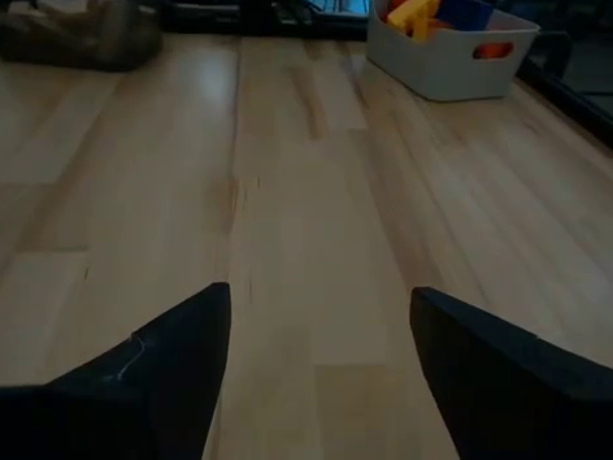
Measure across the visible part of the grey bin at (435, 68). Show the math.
Physical size ~ 19.5 cm
Edges: (367, 40), (520, 64)
Apparent size = sqrt((520 - 367)**2 + (64 - 40)**2) = 155 px
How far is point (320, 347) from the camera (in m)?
0.229
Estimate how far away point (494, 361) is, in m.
0.072
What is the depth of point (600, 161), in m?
0.411
